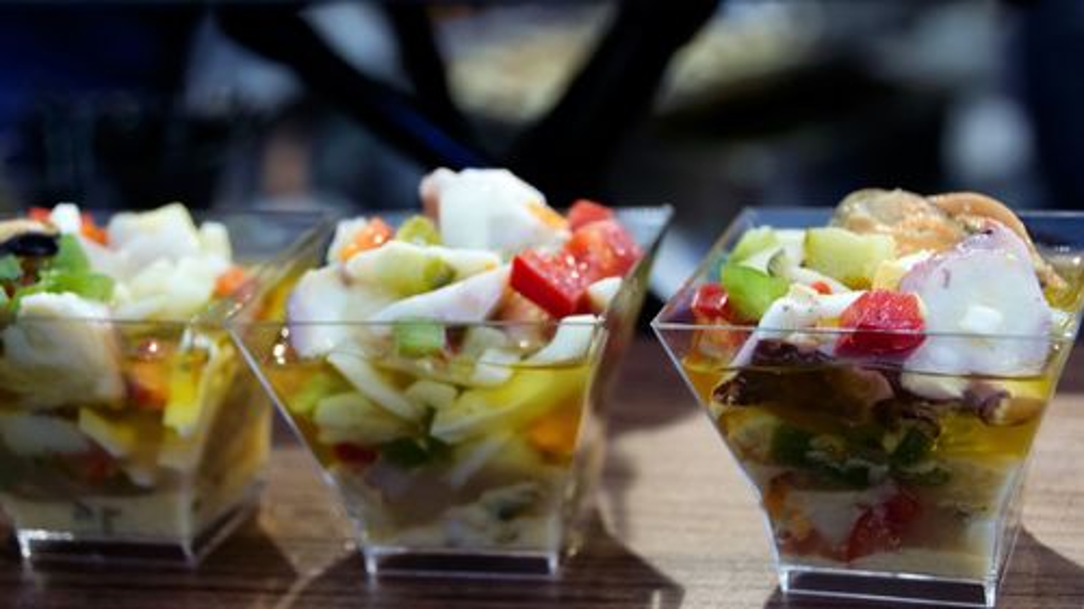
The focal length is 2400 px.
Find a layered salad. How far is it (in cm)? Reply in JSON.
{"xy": [454, 360], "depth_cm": 36.2}
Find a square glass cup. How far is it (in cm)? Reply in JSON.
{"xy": [458, 425], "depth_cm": 36.7}
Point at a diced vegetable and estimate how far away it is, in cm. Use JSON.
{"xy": [508, 404], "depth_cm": 36.5}
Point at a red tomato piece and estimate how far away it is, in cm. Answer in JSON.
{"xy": [881, 324], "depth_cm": 34.0}
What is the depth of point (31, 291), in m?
0.385
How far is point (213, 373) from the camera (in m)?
0.390
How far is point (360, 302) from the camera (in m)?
0.377
